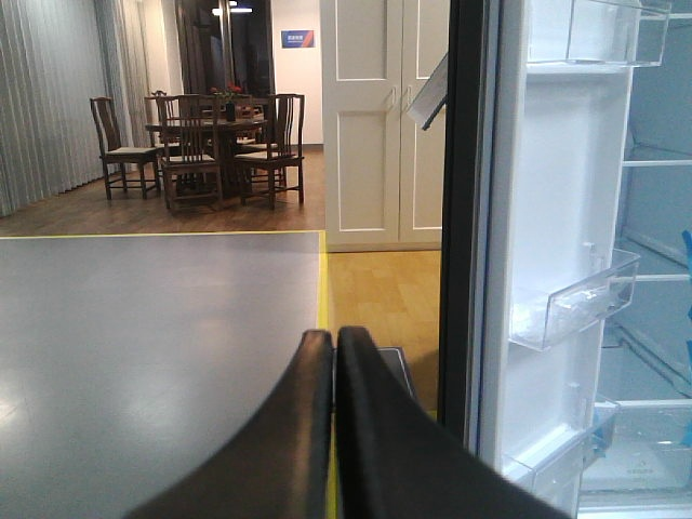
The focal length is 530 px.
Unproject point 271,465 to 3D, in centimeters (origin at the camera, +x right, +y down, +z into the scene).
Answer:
(-0.8, 2.9, 6.8)

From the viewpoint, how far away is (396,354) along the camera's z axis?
2.177 metres

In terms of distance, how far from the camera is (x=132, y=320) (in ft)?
8.546

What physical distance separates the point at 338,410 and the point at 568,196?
828mm

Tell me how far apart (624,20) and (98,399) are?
6.295 feet

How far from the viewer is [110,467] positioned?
5.142 feet

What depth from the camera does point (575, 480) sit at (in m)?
1.005

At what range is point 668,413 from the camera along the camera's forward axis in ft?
3.914

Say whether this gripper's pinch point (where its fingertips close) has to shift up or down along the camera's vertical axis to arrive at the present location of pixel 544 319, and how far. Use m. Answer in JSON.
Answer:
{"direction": "down", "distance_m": 0.083}

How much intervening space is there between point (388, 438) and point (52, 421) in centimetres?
205.5

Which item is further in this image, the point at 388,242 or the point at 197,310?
the point at 388,242

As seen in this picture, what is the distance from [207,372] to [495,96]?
1717mm

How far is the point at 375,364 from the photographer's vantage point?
0.101 meters

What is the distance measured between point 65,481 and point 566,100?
1585 millimetres

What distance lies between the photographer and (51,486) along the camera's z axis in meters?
1.497

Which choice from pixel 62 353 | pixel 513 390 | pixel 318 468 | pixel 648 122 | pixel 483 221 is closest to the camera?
pixel 318 468

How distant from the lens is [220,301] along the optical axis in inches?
110.60

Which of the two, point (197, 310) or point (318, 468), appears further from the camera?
point (197, 310)

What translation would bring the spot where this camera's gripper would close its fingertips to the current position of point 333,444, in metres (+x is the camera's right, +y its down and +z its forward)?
(0.000, 0.022, 0.012)

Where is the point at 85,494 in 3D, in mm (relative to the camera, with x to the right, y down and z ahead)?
(-671, 705, 1463)

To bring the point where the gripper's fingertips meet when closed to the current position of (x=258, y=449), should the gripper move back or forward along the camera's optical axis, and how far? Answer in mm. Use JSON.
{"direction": "back", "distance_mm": 48}

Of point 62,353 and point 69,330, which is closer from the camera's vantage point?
point 62,353

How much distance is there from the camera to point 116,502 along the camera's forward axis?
4.698 ft

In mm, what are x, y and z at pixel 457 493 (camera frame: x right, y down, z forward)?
(14, 30, 62)

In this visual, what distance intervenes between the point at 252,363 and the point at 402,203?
5.825 feet

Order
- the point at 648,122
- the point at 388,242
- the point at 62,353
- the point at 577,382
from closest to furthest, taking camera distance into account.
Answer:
the point at 577,382, the point at 648,122, the point at 62,353, the point at 388,242

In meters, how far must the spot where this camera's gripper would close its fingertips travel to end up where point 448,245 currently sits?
0.665
